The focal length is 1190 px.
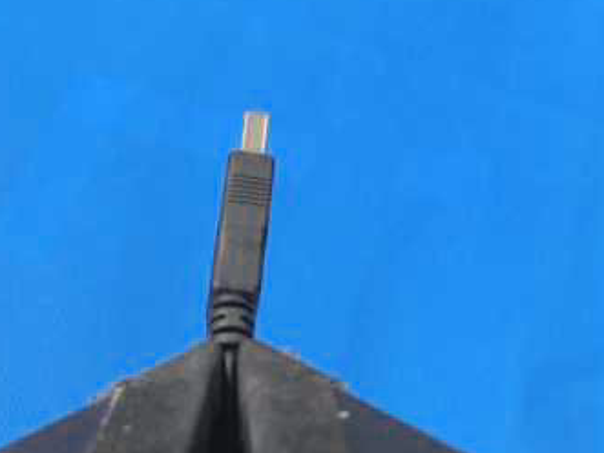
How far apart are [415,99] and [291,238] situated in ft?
0.22

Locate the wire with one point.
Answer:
(245, 232)

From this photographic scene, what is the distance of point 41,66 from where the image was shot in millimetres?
345

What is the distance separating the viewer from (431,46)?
37.5cm

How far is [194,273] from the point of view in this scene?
12.14 inches

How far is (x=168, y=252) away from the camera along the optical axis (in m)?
0.31

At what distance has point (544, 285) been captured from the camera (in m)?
0.32

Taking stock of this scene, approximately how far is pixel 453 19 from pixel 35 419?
0.19 meters

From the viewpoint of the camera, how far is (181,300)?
303 mm

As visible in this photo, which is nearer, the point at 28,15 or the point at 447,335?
the point at 447,335

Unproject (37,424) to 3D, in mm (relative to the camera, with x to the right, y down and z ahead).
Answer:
(-63, 47, 276)

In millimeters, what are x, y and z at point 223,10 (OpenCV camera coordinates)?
(-24, -67, 371)

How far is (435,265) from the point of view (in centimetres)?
32.3

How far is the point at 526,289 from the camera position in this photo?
322mm

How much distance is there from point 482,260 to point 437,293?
0.02 m

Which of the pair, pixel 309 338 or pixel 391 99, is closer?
pixel 309 338

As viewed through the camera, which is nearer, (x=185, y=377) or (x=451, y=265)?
(x=185, y=377)

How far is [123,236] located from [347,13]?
0.372 ft
